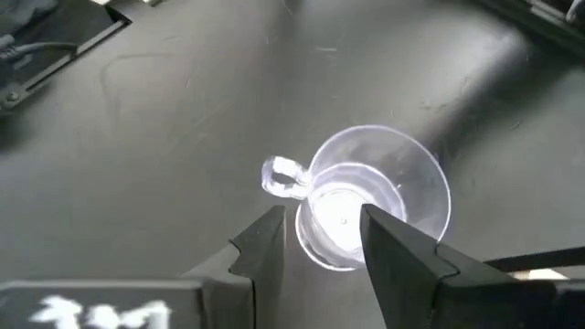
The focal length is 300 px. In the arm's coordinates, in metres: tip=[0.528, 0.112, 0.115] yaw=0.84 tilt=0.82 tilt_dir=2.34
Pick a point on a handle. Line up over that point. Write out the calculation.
Handle: at (293, 169)
Going straight down, the gripper lands at: (296, 260)
Offset right in the picture ≈ -0.008 m
Offset up in the picture ≈ 0.034 m
Picture right, in the arm's axes = (cos(yaw), sin(yaw)) = (cos(0.84), sin(0.84)) = (0.667, 0.745)
Picture up, in the arm's axes = (-sin(yaw), cos(yaw)) = (-0.745, 0.667)
Move = offset right · picture right + offset up · picture up = -0.008 · (0.667, 0.745) + 0.034 · (-0.745, 0.667) = (-0.031, 0.017) m
New position = tip + move = (0.528, 0.112) + (-0.031, 0.017) = (0.497, 0.129) m
Distance to move = √((-0.031)² + 0.017²) = 0.035 m
Lined up before the move (within 0.02 m)? 0.035 ≥ 0.02, so no
